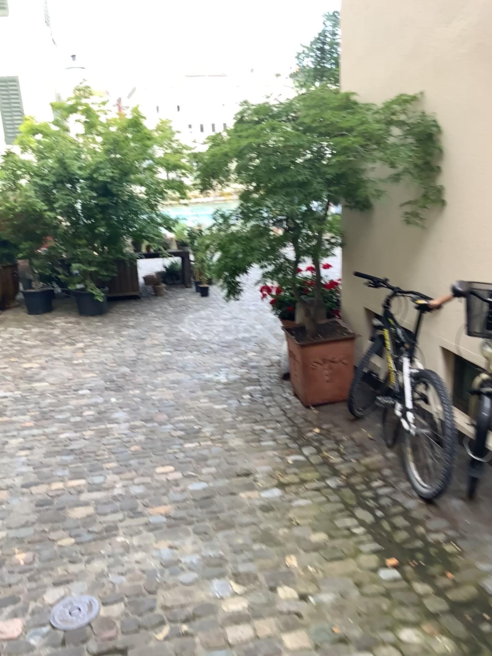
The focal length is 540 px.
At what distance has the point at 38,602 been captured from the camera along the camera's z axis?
218 centimetres

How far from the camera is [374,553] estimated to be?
7.96ft

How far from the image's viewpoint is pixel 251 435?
12.3 ft

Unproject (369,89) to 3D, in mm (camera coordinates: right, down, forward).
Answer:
(911, -1696, 4000)

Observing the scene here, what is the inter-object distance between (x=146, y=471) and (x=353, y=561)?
1.40 metres

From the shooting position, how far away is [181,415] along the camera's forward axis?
13.7ft

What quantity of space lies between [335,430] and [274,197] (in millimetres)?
1644

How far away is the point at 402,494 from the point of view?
9.45 ft

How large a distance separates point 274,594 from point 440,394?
1.34m

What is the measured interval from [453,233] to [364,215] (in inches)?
51.1

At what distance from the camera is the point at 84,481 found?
3.18 meters

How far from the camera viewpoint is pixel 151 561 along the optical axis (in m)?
2.43

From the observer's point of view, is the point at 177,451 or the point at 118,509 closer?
the point at 118,509

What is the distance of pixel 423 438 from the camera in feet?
9.54

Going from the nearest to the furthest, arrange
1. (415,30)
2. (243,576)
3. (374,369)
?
(243,576) → (415,30) → (374,369)

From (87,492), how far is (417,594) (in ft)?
5.96

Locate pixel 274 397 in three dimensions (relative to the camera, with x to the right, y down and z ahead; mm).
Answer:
(245, 639, 4555)

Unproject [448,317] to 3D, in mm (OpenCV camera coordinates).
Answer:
(1247, -19, 3338)

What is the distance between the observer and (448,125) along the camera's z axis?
10.2 ft

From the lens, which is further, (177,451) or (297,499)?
(177,451)

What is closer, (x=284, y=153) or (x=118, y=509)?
(x=118, y=509)

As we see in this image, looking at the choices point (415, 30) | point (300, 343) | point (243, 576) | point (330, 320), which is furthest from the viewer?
point (330, 320)

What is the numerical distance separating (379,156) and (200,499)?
2.22 metres
